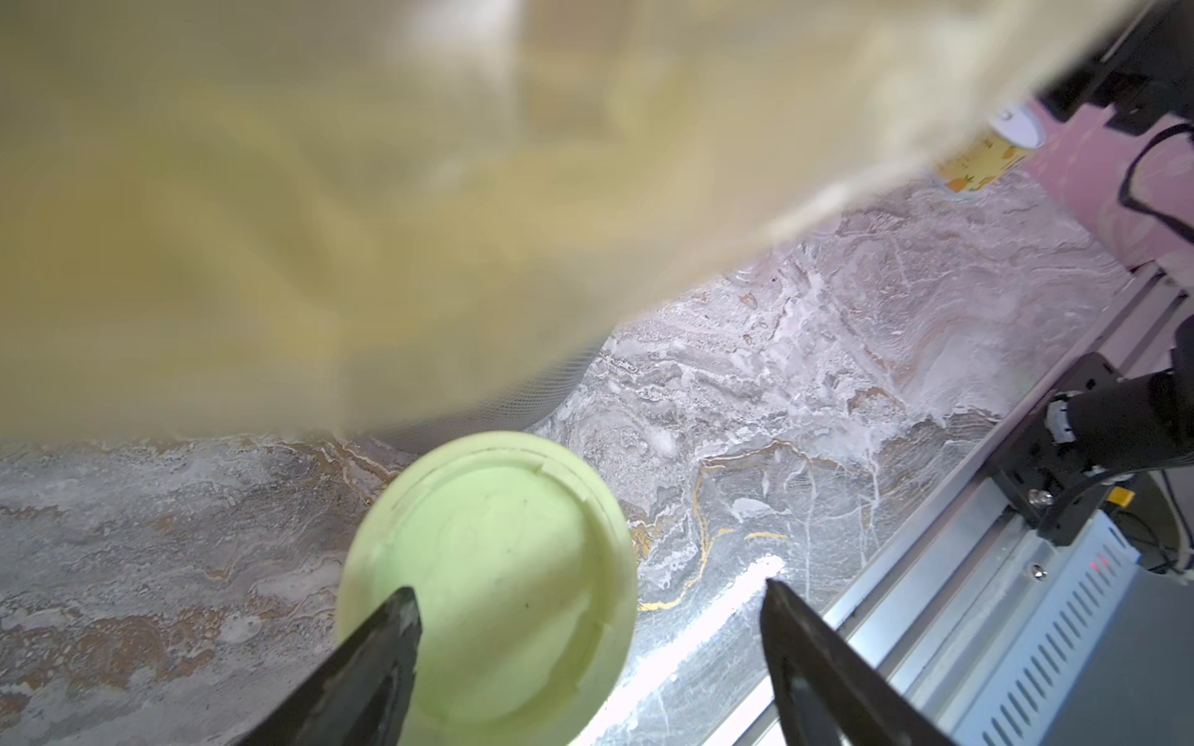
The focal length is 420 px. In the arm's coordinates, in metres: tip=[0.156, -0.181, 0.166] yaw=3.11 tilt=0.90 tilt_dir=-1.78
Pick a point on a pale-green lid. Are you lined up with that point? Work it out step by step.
Pale-green lid: pixel (503, 549)
Spot straight below the gripper: (566, 593)
Error right in the image ≈ -0.020 m
Error up in the image ≈ 0.012 m
Image right, in the arm's axes = (cos(yaw), sin(yaw)) = (cos(3.11), sin(3.11)) = (-1.000, 0.032)
Image up, in the arm's axes = (-sin(yaw), cos(yaw)) = (-0.032, -1.000)
Move = error right × image right + error up × image up = -0.020 × (-1.000, 0.032) + 0.012 × (-0.032, -1.000) = (0.020, -0.013) m
New position = tip + move = (0.156, -0.181) + (0.020, -0.013) = (0.176, -0.194) m
Distance to move = √(0.020² + (-0.013)²) = 0.024 m
Lined up (within 0.02 m)? 0.024 ≥ 0.02, so no
